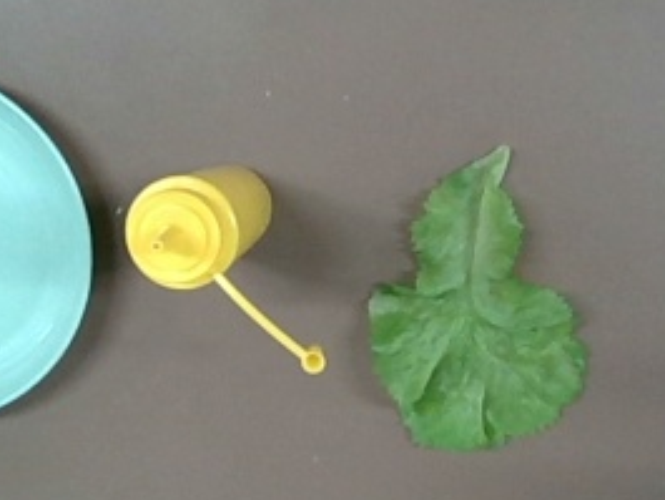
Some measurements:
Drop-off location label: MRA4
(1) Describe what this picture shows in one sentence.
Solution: A yellow squeeze bottle with an attached cap stands between a green lettuce leaf and a partly visible turquoise plate on a plain greyish-brown surface.
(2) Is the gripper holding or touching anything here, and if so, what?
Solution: No gripper is visible in the photo, and nothing can be seen being held or touched.
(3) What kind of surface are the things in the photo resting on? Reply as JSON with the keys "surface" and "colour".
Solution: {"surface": "plain flat surface", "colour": "greyish brown"}
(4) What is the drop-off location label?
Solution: The drop-off location label is MRA4.
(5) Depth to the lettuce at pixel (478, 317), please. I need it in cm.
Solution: I'd say 53.7 cm.
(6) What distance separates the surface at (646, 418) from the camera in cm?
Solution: The depth is 55.0 cm.
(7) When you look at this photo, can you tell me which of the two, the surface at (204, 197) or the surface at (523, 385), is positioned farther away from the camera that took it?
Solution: The surface at (523, 385) is deeper.
